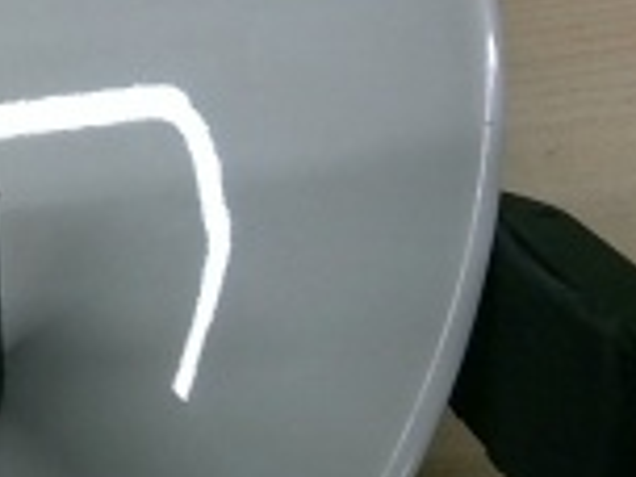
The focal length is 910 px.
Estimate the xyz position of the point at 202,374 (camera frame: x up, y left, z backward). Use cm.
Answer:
(-1.3, 1.1, -8.9)

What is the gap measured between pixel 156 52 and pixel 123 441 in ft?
0.148

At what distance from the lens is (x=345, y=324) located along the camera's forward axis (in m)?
0.087

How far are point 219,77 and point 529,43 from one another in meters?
0.075

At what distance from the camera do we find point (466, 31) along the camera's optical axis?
9.2 centimetres

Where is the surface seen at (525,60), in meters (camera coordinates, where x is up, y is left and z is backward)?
(0.029, -0.033, -0.157)

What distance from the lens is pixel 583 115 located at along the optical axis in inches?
6.01

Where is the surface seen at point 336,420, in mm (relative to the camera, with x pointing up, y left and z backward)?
(-16, -1, -83)

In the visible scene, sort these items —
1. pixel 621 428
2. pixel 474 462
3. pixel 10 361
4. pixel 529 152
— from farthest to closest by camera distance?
pixel 529 152, pixel 474 462, pixel 10 361, pixel 621 428

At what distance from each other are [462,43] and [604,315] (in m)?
0.031

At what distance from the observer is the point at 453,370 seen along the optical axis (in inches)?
3.25

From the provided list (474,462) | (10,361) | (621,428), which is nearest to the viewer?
(621,428)

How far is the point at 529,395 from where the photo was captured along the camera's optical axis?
8.1 centimetres

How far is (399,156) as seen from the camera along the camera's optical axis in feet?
0.298

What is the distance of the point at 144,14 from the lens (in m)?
0.108

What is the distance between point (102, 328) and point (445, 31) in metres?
0.046

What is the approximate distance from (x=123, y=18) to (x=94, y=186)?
0.023 metres

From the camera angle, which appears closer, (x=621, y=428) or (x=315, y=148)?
(x=621, y=428)

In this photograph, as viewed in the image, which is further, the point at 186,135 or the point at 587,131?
the point at 587,131

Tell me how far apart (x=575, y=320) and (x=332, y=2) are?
0.043 m

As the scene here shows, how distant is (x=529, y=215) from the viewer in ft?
0.302

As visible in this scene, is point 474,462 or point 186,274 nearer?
point 186,274

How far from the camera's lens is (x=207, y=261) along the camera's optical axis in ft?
0.308
